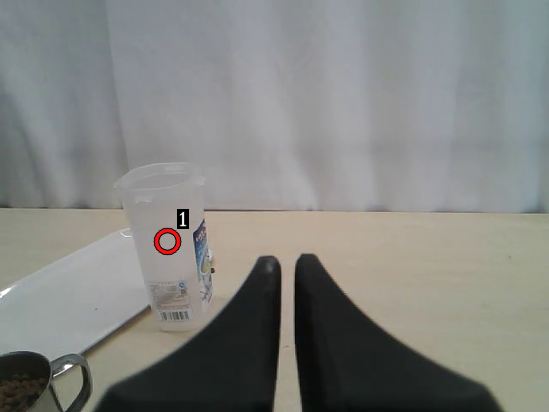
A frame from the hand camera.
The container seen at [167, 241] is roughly 0.071 m across.
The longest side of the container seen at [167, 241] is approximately 0.174 m.
